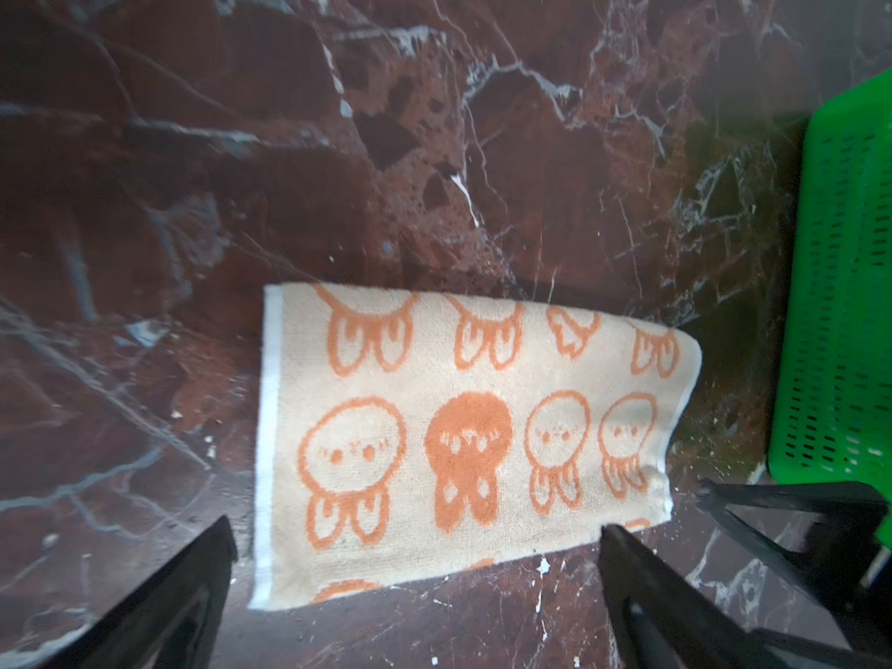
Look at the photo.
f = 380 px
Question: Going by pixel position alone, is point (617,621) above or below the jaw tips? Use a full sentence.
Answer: Point (617,621) appears below the jaw tips in the image.

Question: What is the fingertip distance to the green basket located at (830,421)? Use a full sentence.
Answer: From the fingertips, the distance to the green basket comes to 36.6 centimetres.

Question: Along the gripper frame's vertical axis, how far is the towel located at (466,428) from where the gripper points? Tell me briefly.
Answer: It's 3.8 centimetres down.

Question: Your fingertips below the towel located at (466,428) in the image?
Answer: Yes.

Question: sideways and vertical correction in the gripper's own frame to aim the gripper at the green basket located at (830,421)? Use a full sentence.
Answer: It's 31.6 centimetres right and 9.4 centimetres down in the gripper's frame.

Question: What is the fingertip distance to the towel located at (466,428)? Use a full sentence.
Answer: From the fingertips, the distance to the towel comes to 10.1 centimetres.

